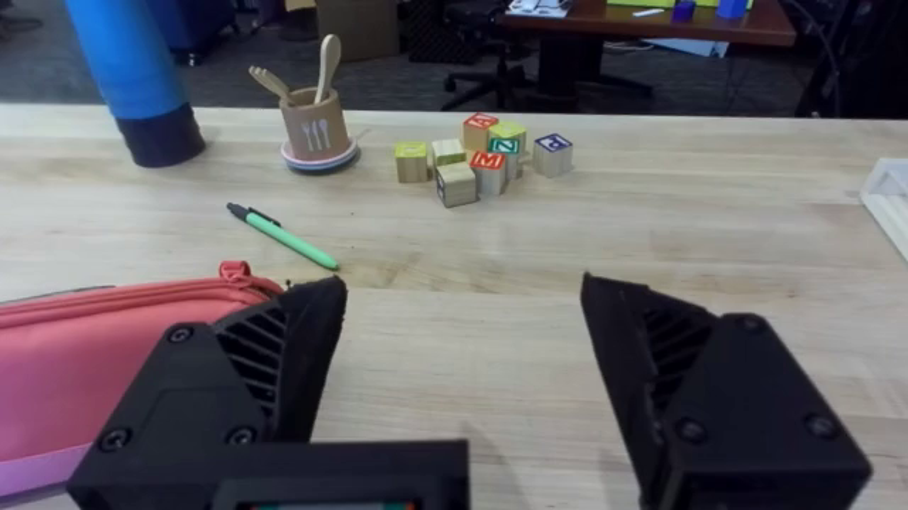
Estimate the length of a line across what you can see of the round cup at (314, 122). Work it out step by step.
Physical size ≈ 7.7 cm
Opposite edges: (305, 88), (324, 159)
Apparent size = sqrt((324 - 305)^2 + (159 - 88)^2) = 73 px
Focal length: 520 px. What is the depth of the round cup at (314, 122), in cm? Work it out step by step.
Depth = focal length * physical size / apparent size = 520 * 7.7 / 73 = 54.8 cm
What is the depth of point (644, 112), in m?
2.462
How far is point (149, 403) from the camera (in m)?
0.116
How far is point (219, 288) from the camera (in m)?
0.285
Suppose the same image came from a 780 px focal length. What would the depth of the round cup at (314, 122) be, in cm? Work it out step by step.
Depth = focal length * physical size / apparent size = 780 * 7.7 / 73 = 82.3 cm
